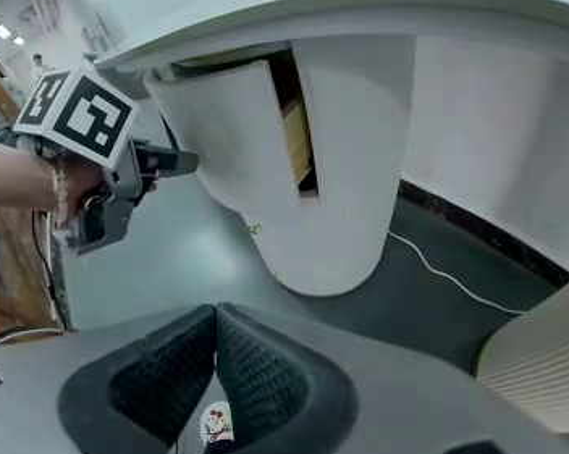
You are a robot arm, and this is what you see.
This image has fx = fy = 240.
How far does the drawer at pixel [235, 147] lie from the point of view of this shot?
approximately 0.246 metres
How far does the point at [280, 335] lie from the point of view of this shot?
approximately 0.086 metres
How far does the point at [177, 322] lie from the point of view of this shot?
approximately 0.086 metres
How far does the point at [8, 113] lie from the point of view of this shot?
approximately 1.098 metres
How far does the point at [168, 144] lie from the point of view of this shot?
approximately 1.573 metres
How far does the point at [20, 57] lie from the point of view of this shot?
approximately 1.861 metres
